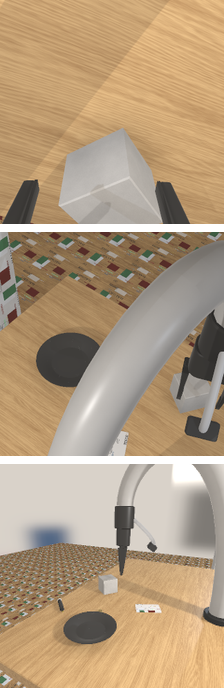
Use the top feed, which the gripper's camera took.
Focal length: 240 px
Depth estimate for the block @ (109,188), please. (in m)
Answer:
Close to 0.171 metres.
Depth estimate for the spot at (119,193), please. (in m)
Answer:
Close to 0.175 metres.
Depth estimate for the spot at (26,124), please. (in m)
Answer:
Close to 0.214 metres.
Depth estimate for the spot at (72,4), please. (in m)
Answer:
Close to 0.167 metres.
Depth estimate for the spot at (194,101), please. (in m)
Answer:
Close to 0.209 metres.
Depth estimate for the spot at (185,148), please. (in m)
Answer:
Close to 0.235 metres.
